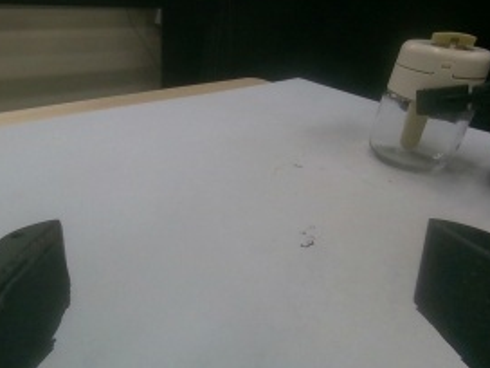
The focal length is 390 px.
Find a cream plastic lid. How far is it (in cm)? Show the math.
Location: (440, 62)
Edge pixels: (432, 39), (443, 85)
Apparent size = √((443 - 432)² + (85 - 39)²) = 47 px
Real size ≈ 4.4 cm
Distance from the camera = focal length · real size / apparent size = 390 · 4.4 / 47 = 36.5 cm
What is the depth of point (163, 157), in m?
0.366
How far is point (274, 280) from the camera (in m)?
0.234
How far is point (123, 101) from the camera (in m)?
0.561
